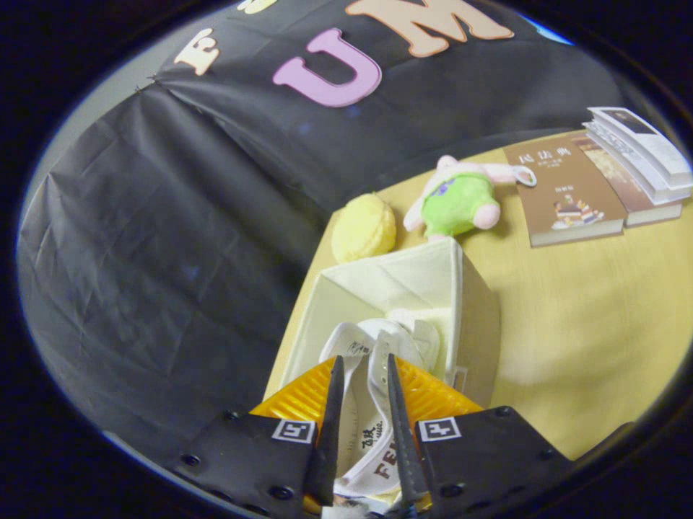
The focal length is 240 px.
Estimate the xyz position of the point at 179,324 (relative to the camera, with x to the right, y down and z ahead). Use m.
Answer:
(-0.525, 0.218, 0.574)

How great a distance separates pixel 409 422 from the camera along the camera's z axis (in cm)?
6.7

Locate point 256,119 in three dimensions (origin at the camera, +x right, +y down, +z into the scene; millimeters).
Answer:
(-352, -602, 691)

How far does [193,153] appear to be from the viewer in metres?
0.663

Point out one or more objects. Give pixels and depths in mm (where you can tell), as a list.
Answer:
- pink-and-green plush toy (461, 198): 306 mm
- cream fabric storage box (400, 284): 279 mm
- brown book (566, 190)
- yellow wooden table (595, 325)
- yellow plush ball (364, 227): 492 mm
- white shoe (375, 353)

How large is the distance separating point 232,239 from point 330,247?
0.353 m

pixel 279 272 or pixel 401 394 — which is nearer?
pixel 401 394

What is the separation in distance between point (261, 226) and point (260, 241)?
6.5 centimetres

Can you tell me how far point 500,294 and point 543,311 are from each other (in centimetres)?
7.2

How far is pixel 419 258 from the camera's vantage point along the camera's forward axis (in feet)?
0.717

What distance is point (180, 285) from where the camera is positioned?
60.5cm

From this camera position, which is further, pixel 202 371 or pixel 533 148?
pixel 202 371

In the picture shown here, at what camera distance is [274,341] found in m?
0.763

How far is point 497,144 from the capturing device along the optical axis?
20.97 inches

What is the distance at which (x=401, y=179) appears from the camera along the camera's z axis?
2.615 ft

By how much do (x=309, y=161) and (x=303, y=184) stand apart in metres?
0.124

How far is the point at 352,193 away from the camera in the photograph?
3.078ft

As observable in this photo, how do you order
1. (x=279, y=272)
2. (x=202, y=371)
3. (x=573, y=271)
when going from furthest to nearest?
(x=279, y=272), (x=202, y=371), (x=573, y=271)
